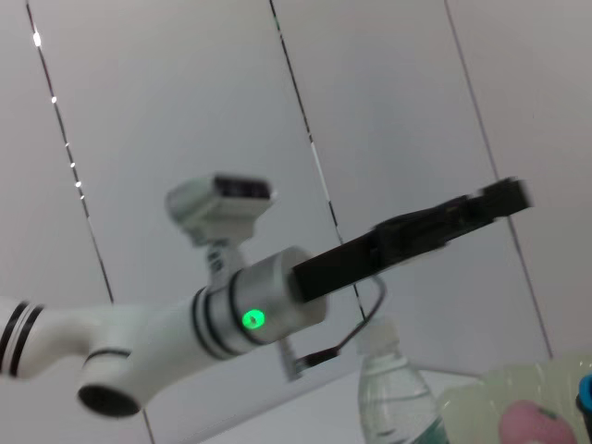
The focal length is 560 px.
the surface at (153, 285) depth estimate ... 911 mm
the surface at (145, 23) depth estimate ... 949 mm
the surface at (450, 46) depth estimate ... 682 mm
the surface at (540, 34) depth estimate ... 570 mm
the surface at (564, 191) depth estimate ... 595 mm
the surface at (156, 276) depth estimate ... 915 mm
